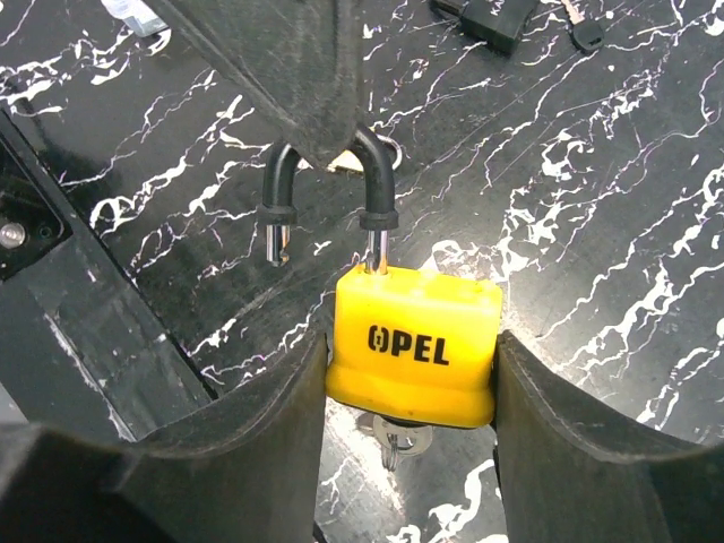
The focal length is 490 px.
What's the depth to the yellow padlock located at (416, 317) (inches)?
4.9
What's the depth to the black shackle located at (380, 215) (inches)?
5.1
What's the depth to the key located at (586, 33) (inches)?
16.2
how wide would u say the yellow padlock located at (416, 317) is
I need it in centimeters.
4.1
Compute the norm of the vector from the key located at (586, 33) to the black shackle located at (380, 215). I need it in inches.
14.6
